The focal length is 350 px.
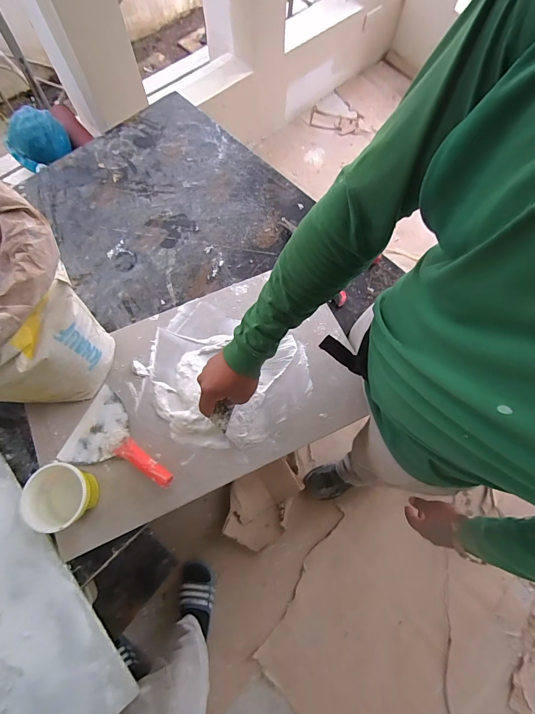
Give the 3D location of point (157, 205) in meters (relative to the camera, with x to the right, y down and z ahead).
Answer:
(-0.253, -0.347, 0.793)

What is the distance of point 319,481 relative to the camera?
4.305ft

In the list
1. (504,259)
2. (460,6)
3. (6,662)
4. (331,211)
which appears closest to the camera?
(504,259)

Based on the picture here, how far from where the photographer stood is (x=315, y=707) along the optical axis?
1.127 meters

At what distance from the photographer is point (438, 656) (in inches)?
46.84

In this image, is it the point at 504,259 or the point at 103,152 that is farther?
the point at 103,152

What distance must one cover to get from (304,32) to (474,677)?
2.700m

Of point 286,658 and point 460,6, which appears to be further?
point 460,6

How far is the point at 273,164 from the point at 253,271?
140.8cm

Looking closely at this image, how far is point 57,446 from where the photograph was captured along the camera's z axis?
1.983 feet

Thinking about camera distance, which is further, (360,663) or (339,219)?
(360,663)

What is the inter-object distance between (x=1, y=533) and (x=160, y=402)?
1.033 ft

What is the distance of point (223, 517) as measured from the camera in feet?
4.340

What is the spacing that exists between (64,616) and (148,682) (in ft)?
1.228

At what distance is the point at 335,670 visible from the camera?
115.8cm

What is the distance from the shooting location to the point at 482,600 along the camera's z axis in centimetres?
124.0

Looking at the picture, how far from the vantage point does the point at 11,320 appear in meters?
0.420

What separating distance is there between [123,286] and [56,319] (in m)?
0.209

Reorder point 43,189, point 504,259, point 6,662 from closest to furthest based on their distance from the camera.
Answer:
1. point 504,259
2. point 6,662
3. point 43,189

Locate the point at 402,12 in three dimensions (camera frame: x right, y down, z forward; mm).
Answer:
(711, -1818, 1830)

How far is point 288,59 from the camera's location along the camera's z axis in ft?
5.477

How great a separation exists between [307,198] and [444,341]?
2.010 ft

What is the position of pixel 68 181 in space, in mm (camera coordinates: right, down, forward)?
(-469, -413, 816)
